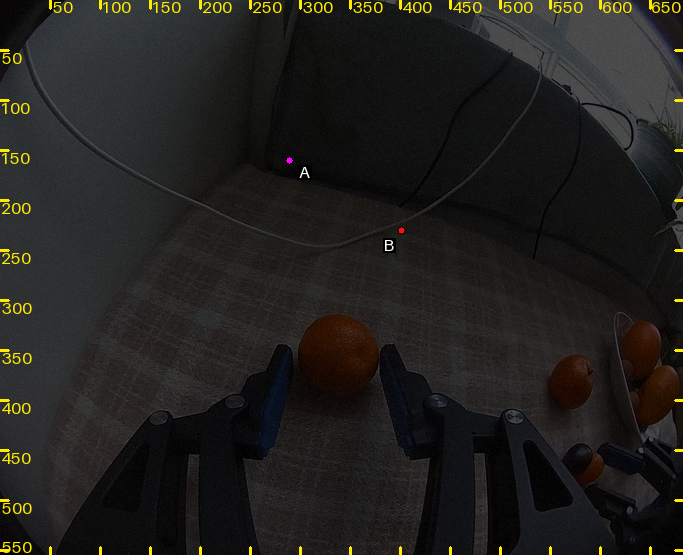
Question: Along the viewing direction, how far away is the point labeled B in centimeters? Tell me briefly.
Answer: Roughly 21.4 centimetres.

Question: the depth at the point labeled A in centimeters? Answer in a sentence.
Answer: I'd say 24.9 centimetres.

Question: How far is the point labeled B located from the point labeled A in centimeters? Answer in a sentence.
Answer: That's roughly 13.7 centimetres.

